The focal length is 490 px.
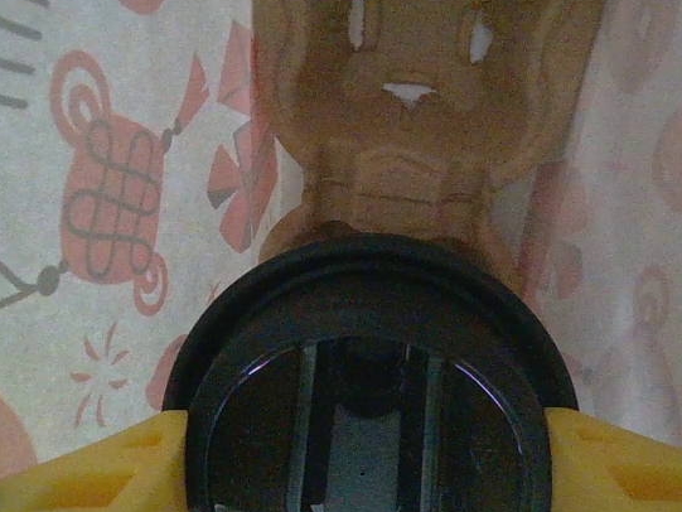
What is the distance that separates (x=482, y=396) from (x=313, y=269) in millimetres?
35

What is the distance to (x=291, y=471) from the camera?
8.1 centimetres

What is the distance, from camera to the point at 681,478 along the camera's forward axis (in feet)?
0.220

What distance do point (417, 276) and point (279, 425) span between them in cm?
3.4

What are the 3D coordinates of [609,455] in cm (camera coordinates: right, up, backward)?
(4.0, -3.0, -7.1)

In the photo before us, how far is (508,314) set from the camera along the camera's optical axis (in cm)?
8.7

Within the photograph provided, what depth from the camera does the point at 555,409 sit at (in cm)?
8.9

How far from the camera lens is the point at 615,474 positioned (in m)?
0.067

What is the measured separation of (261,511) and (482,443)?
1.48 inches

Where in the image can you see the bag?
[96, 151]

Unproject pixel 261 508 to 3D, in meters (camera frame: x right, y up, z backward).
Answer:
(-0.013, -0.041, -0.081)

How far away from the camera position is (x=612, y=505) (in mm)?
60

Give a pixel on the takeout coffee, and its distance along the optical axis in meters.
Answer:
(368, 380), 0.082 meters

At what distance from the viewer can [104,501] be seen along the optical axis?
0.071 m

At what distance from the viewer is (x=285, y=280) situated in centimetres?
8.8
